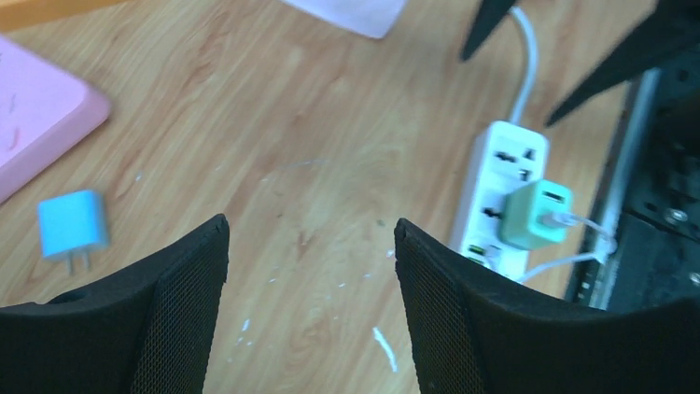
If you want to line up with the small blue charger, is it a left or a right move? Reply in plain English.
Easy: left.

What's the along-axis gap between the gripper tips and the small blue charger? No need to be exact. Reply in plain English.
Estimated 8cm.

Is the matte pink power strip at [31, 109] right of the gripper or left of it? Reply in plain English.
Looks like left.

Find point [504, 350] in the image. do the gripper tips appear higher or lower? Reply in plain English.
In the image, the gripper tips appear higher than point [504, 350].

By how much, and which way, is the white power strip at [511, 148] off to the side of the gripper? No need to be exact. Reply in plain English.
Best guess: 16cm to the right.

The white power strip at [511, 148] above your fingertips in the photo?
Yes.

